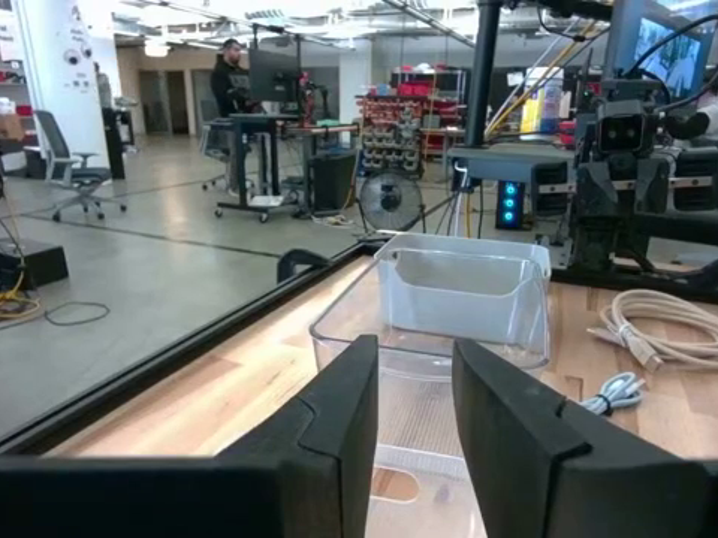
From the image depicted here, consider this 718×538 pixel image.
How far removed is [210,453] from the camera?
0.321 m

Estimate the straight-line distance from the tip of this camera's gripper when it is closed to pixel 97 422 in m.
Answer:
0.337

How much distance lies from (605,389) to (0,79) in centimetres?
461.5

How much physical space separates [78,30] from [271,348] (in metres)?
4.105

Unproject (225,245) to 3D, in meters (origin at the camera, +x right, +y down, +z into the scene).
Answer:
(-0.800, -0.138, 2.932)

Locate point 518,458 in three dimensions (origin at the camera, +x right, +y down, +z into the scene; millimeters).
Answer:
(23, 27, 69)

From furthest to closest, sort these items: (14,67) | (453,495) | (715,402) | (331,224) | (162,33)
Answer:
(162,33), (14,67), (331,224), (715,402), (453,495)

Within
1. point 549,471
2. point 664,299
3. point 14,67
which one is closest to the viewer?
point 549,471

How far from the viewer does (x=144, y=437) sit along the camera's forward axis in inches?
13.34

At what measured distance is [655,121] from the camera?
455 millimetres

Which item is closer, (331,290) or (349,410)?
(349,410)

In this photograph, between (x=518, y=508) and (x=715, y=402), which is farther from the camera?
(x=715, y=402)

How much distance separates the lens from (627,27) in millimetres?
516

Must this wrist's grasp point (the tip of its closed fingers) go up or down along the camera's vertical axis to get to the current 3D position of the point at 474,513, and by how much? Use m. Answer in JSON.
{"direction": "down", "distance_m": 0.116}

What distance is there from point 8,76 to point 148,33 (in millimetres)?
1221

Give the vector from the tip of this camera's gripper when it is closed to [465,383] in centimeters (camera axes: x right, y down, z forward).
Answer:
(0.8, 0.1, -1.6)

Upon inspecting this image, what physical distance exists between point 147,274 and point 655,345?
2.560 metres

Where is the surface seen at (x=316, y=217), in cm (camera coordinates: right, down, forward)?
(-29.6, -36.1, 342.6)

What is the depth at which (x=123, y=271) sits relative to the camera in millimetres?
2607

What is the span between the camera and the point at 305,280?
0.577 meters

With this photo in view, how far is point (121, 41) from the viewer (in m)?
4.512

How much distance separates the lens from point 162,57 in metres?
4.533

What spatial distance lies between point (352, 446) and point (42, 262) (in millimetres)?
2866

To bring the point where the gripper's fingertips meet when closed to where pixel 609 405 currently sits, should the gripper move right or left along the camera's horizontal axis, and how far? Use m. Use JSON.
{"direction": "right", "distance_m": 0.169}

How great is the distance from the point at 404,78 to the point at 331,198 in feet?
3.661

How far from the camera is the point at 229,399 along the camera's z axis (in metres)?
0.375

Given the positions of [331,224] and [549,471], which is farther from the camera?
[331,224]
